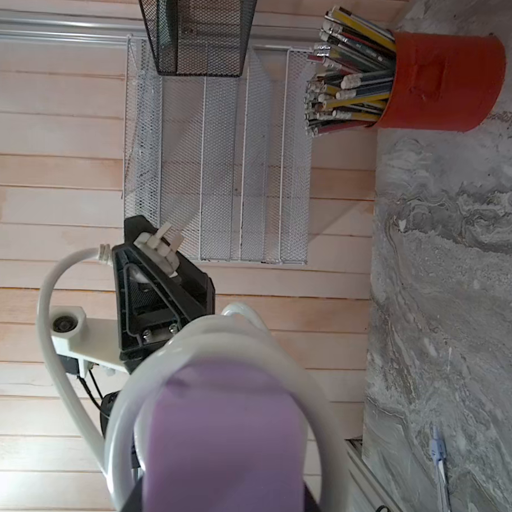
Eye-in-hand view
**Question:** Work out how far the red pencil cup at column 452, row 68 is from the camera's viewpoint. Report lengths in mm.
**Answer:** It's 382 mm away.

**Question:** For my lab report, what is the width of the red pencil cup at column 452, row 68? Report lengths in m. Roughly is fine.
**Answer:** The red pencil cup at column 452, row 68: about 0.11 m.

